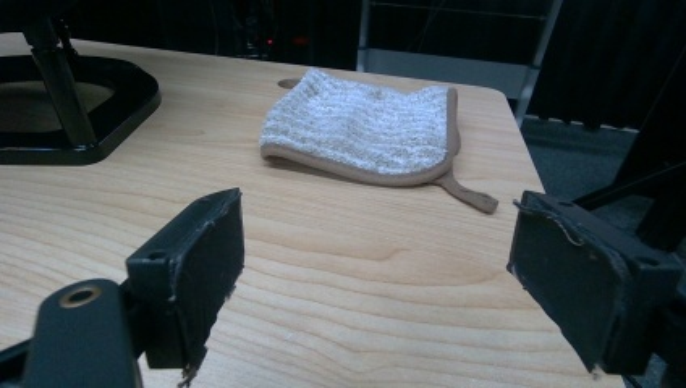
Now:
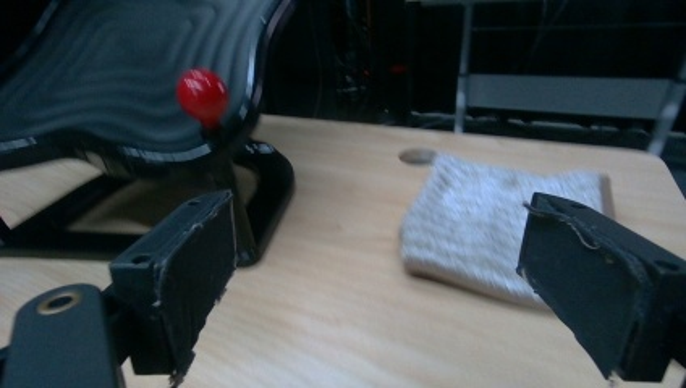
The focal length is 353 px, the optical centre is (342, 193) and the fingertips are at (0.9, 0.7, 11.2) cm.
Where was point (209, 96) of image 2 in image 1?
out of view
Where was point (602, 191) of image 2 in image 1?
[449, 98]
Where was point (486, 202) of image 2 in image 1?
[348, 105]
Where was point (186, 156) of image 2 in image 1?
out of view
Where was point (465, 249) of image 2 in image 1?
[320, 135]
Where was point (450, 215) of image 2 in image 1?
[312, 113]
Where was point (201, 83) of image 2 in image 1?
out of view
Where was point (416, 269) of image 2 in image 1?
[270, 151]
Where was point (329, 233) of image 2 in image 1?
[189, 136]
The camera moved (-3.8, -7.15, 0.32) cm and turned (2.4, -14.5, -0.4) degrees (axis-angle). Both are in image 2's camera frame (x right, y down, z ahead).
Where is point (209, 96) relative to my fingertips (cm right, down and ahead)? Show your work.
In image 1: out of view, so can't triangulate
Estimated depth ~ 21.7 cm
Right of the camera = (x - centre x) * depth / focal length = (209 - 342) * 21.7 / 353 = -8.2 cm
Down from the camera = (y - centre y) * depth / focal length = (96 - 193) * 21.7 / 353 = -6.0 cm
Offset = (right, down, depth) - fingertips = (-8.2, -6.0, 21.7) - (0.9, 0.7, 11.2) = (-9.1, -6.7, 10.5) cm
Would the fingertips close on that exact spot? no
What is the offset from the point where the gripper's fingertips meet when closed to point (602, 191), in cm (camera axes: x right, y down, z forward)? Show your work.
In image 1: (449, 98)
Lens distortion: small
With the camera's turn undone = (449, 98) rotated by (-2.4, 14.5, 0.4) degrees = (556, 105)
Parallax in y = 105 - 191 = -86 px
Pixels from centre = 105 - 193 = -88 px
Depth = (focal length * move down - pixels from centre * move ahead) / parallax = (353 * (-7.15) - (-88) * 0.32) / (-86) = (-2523.95 - (-28.16)) / (-86) = -2495.79 / (-86) = 29.0 cm
Right of the camera ~ 21.6 cm
Down from the camera ~ -0.2 cm
Offset = (right, down, depth) - fingertips = (21.6, -0.2, 29.0) - (0.9, 0.7, 11.2) = (20.7, -0.9, 17.8) cm
Would the fingertips close on that exact spot? no
